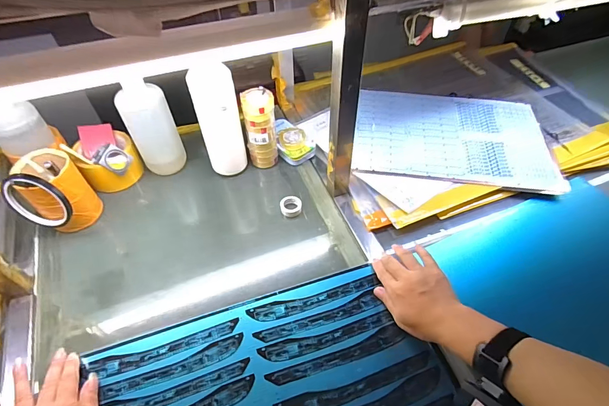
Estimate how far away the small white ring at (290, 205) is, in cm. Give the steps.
Edge pixels: (279, 207), (302, 207)
Actual size: about 3.9 cm
Size in the image = 302 - 279 = 23 px
Focal length: about 360 px
Depth = focal length * actual size / size in the image = 360 * 3.9 / 23 = 61.0 cm
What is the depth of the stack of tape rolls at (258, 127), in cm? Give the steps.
Edge pixels: (255, 87), (266, 168)
Actual size: about 14.4 cm
Size in the image = sqrt((266 - 255)^2 + (168 - 87)^2) = 82 px
Depth = focal length * actual size / size in the image = 360 * 14.4 / 82 = 63.2 cm
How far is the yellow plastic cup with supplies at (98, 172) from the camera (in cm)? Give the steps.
Edge pixels: (86, 180), (135, 145)
Actual size: about 10.5 cm
Size in the image = sqrt((135 - 86)^2 + (180 - 145)^2) = 60 px
Depth = focal length * actual size / size in the image = 360 * 10.5 / 60 = 63.0 cm
